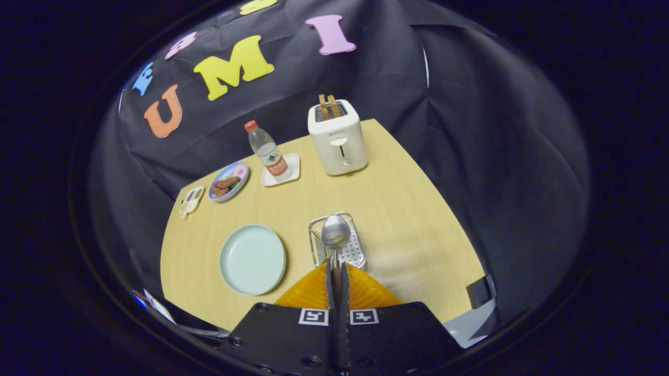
> Is the spot at x=209, y=137 nearer the camera than the wood-grain desk located at x=413, y=220, or is it the reverse?
Pretty sure it's the wood-grain desk located at x=413, y=220.
> which one is more distant the spot at x=380, y=161 or the round pale plate located at x=252, y=259
Farther: the spot at x=380, y=161
> Can you see whether the spot at x=235, y=283 or the spot at x=302, y=79 is farther from the camera?
The spot at x=302, y=79 is further.
> Is the spot at x=393, y=308 out past 4 cm from the camera?
yes
> Estimate how far from the lens the spot at x=390, y=119 is.
76.9 cm from the camera.
> How far would I have to move to get from the wood-grain desk located at x=413, y=220 to the spot at x=380, y=161 in a straight line?
The distance is about 22.2 cm.
> Range to the spot at x=295, y=247?
The spot at x=295, y=247 sits about 34.1 cm away.
